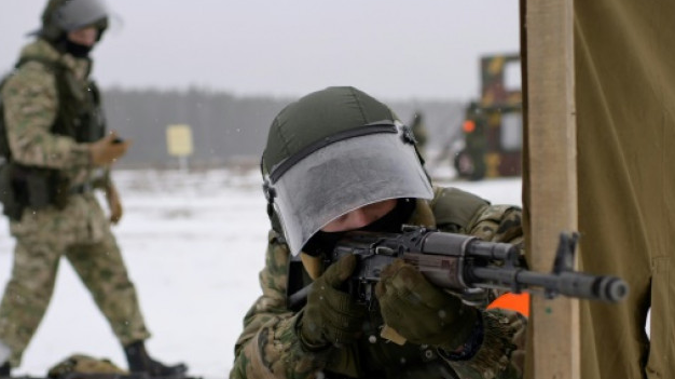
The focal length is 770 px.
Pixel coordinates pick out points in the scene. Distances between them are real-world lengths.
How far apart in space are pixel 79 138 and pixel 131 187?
795 inches

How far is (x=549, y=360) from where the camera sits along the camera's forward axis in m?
1.34

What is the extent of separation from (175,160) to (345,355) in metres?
50.7

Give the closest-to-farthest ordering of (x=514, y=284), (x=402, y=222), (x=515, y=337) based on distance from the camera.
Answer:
(x=514, y=284)
(x=515, y=337)
(x=402, y=222)

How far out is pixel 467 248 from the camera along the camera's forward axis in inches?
54.3

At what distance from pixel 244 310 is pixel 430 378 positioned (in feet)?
14.1

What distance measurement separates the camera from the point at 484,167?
542 inches

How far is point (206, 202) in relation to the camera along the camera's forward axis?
53.7 ft

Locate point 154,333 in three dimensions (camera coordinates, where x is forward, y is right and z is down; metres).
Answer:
(5.58, -1.32, 1.04)

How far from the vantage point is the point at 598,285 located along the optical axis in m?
1.08

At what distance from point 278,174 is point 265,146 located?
164 millimetres

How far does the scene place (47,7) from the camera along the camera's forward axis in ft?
14.5

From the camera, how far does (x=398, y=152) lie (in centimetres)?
199

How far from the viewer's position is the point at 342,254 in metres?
1.81

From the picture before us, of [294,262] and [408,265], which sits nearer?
[408,265]

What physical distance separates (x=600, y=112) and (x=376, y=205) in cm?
62

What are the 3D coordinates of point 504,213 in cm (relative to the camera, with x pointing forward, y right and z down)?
(194, 42, 6)

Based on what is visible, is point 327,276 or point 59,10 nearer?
point 327,276

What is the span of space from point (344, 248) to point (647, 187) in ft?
2.22

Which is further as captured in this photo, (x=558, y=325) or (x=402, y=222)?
(x=402, y=222)

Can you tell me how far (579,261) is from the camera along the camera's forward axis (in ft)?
4.86

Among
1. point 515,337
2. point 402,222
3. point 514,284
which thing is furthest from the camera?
point 402,222

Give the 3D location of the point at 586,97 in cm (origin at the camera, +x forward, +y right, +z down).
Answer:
(148, 47, -17)
